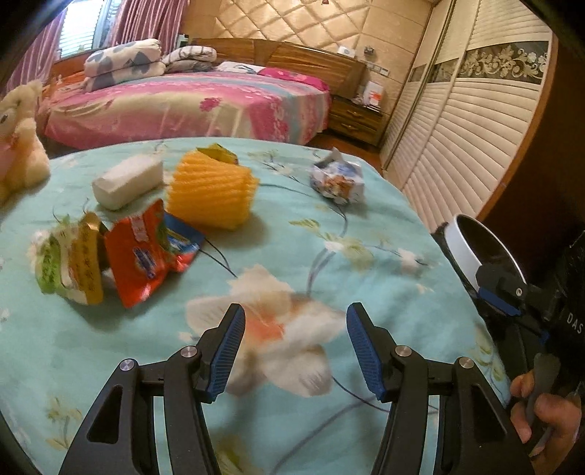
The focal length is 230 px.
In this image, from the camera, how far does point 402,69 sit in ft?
4.647

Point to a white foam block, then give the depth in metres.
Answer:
(126,181), 0.186 metres

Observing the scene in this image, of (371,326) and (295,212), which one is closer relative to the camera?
(371,326)

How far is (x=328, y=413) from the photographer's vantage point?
12.4 centimetres

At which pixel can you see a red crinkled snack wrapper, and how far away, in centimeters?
(146, 252), 14.6 centimeters

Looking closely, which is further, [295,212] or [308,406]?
[295,212]

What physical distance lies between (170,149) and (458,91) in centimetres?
107.1

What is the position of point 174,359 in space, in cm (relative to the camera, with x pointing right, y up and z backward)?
(-4.4, -3.9, -6.9)

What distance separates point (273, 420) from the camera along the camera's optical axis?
4.41 inches

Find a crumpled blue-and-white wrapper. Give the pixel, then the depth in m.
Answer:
(338, 181), 0.272 m

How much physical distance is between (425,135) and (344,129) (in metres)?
1.081

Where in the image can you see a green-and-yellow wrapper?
(70, 263)

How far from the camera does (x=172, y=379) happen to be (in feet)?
0.194

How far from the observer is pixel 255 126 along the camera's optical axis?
2.118 feet

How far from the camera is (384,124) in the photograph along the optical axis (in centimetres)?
177.8

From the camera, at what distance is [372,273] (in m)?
0.218

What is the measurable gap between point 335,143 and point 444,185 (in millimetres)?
1370

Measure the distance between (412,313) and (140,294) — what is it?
0.234 m

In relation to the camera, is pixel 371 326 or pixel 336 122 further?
pixel 336 122

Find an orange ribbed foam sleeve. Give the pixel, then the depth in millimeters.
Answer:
[212, 190], 182 millimeters

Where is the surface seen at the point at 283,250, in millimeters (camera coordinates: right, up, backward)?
(-11, 2, -213)

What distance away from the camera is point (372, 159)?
5.785 ft
